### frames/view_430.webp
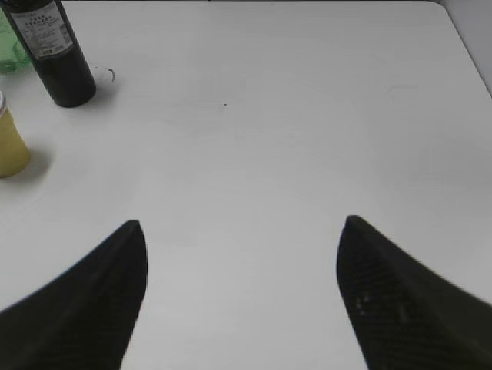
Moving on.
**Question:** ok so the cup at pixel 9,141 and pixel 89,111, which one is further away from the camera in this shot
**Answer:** pixel 89,111

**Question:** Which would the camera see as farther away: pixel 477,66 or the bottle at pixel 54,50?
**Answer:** pixel 477,66

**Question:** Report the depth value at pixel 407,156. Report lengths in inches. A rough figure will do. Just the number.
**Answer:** 17

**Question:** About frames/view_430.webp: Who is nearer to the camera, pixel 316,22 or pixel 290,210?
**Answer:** pixel 290,210

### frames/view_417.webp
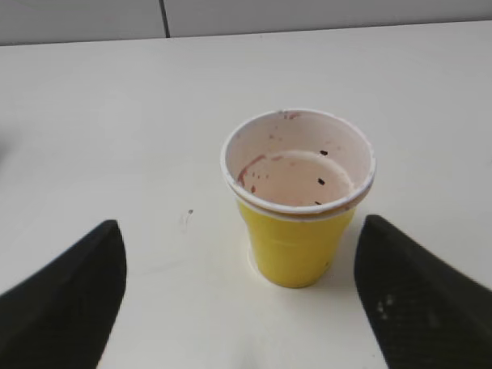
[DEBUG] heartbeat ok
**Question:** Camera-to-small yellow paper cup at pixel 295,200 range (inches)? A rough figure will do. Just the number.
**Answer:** 10

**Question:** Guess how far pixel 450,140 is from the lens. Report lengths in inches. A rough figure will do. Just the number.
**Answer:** 12

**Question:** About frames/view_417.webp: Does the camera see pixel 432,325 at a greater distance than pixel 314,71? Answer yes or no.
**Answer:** no

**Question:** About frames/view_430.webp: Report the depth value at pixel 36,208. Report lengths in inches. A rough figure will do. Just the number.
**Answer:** 16

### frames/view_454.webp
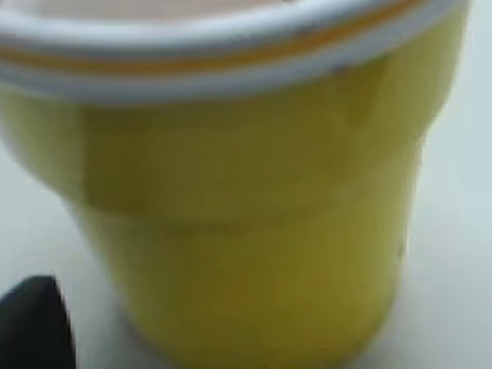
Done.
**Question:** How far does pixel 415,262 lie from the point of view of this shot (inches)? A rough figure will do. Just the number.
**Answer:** 6

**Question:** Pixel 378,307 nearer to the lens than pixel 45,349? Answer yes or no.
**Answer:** no

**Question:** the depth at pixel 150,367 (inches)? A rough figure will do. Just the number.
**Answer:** 6

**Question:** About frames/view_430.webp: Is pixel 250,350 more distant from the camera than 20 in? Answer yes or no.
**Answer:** no

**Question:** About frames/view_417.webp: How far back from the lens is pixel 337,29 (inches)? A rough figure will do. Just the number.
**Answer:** 18

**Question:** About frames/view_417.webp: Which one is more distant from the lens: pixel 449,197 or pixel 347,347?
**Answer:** pixel 449,197

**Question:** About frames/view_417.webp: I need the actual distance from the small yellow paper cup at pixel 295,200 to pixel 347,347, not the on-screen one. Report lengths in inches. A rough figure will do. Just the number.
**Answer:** 3

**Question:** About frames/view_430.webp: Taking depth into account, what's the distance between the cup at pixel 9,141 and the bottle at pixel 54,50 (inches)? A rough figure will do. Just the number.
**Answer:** 5

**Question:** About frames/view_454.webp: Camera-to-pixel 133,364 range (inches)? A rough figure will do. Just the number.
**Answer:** 6

